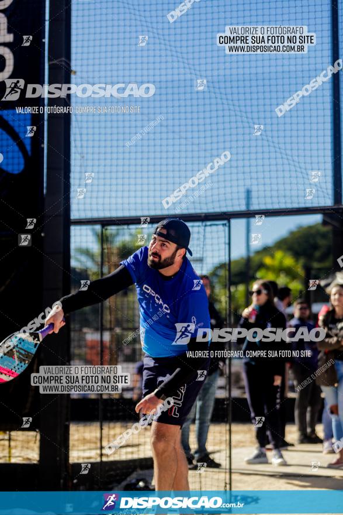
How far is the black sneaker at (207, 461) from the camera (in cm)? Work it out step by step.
Edges: (204, 454), (219, 468)
Real size across the line of sight: about 19.7 cm
Size in pixels = sqrt((219 - 204)^2 + (468 - 454)^2) = 21 px
Focal length: about 1210 px
Distance = focal length * real size / size in pixels = 1210 * 19.7 / 21 = 1135.1 cm
